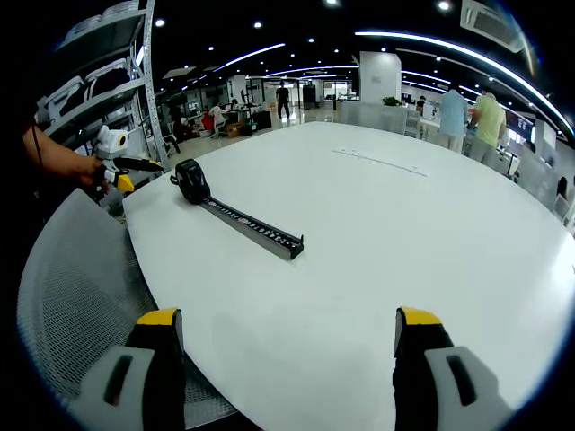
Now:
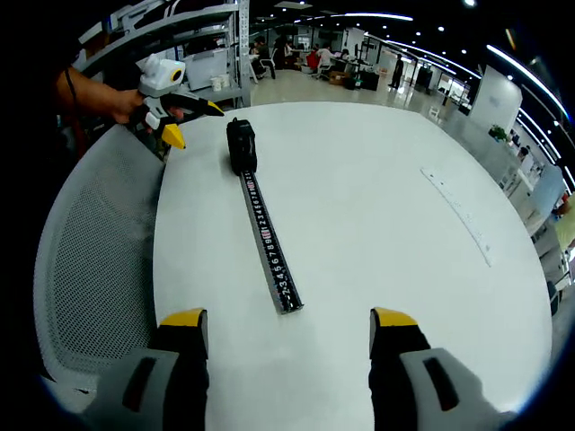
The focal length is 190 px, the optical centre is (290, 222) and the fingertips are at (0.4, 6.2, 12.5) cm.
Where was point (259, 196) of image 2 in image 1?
[223, 205]
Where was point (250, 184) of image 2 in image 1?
[211, 203]
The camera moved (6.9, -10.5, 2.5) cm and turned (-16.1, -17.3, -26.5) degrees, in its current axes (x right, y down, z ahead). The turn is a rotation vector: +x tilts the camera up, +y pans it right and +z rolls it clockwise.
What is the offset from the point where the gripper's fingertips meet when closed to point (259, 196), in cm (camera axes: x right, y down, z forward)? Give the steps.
Match in image 1: (223, 205)
Lens distortion: small
Corrected for the turn = (223, 205) rotated by (16.1, 17.3, 26.5) degrees = (306, 135)
Parallax in y = 135 - 196 = -61 px
Pixels from centre = 135 - 222 = -87 px
Depth = (focal length · move down - pixels from centre · move ahead) / parallax = (190 · (-10.5) - (-87) · 2.5) / (-61) = (-1995 - (-217.5)) / (-61) = -1777.5 / (-61) = 29.1 cm
Right of the camera = (x - centre x) · depth / focal length = (259 - 290) · 29.1 / 190 = -4.7 cm
Down from the camera = (y - centre y) · depth / focal length = (196 - 222) · 29.1 / 190 = -4.0 cm
Offset = (right, down, depth) - fingertips = (-4.7, -4.0, 29.1) - (0.4, 6.2, 12.5) = (-5.1, -10.2, 16.6) cm
Between the fingers? no
